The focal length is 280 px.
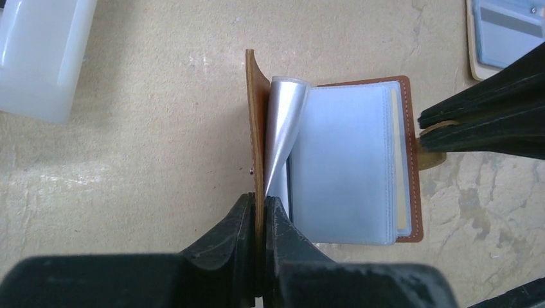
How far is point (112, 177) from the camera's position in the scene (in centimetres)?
15.3

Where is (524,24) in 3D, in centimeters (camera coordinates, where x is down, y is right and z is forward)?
(-12.5, 23.3, 25.8)

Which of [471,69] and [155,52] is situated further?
[471,69]

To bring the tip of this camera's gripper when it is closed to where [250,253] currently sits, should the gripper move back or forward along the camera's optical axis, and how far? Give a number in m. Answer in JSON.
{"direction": "back", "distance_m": 0.054}

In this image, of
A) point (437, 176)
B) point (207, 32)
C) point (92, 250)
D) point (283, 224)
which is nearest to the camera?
point (283, 224)

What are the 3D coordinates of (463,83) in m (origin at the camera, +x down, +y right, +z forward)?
(-0.065, 0.165, 0.241)

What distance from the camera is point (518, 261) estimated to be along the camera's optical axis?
0.251 meters

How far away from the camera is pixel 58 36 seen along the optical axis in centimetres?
11.6

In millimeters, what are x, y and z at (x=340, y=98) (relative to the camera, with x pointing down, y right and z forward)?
(-35, 39, 168)

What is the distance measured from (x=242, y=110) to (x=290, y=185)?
0.057m

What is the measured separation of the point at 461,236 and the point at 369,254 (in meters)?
0.093

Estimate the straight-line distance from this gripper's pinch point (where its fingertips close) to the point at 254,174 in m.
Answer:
0.028

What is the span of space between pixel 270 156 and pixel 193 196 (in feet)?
0.194

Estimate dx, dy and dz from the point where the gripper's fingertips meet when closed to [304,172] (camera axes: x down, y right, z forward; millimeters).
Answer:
(-14, 25, 20)

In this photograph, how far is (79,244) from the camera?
0.146 meters

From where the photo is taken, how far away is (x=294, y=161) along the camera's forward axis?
171 millimetres

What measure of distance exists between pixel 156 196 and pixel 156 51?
86 millimetres

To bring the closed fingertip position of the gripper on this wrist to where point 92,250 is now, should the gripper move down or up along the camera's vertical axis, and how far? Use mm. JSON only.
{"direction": "down", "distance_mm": 27}

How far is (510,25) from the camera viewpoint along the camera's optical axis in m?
0.251

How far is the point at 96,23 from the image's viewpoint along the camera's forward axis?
154 millimetres

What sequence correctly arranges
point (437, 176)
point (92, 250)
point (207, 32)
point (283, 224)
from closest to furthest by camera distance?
1. point (283, 224)
2. point (92, 250)
3. point (207, 32)
4. point (437, 176)

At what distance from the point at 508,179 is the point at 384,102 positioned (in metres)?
0.183

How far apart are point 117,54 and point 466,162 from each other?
27.6 centimetres

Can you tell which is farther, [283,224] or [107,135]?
[107,135]

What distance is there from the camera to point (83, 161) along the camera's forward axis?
0.488 ft

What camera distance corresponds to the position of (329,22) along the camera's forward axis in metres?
0.202

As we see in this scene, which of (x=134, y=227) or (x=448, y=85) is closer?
(x=134, y=227)
